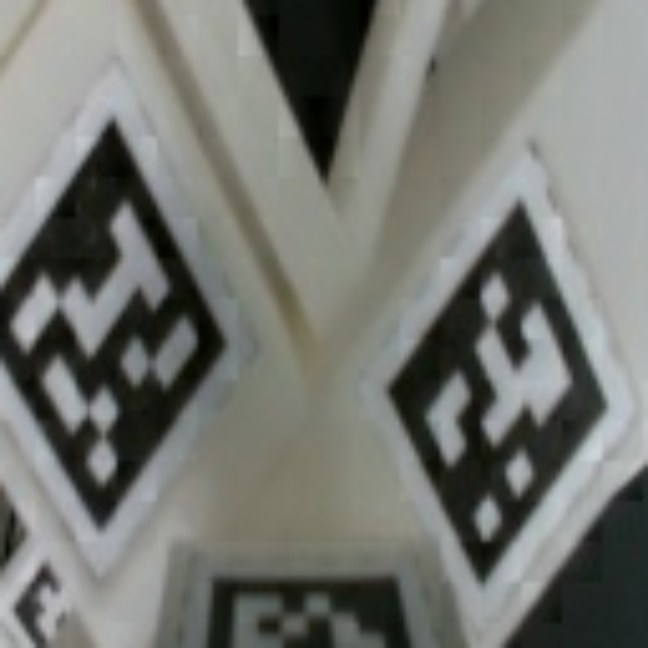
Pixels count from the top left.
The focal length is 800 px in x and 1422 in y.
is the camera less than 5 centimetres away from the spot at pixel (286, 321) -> no
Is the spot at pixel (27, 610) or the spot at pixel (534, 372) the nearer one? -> the spot at pixel (534, 372)
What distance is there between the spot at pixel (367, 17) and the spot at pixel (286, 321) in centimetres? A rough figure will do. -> 9 centimetres
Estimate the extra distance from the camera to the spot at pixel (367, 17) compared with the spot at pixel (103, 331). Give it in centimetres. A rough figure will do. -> 10 centimetres
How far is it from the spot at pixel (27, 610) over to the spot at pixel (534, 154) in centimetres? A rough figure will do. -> 12 centimetres
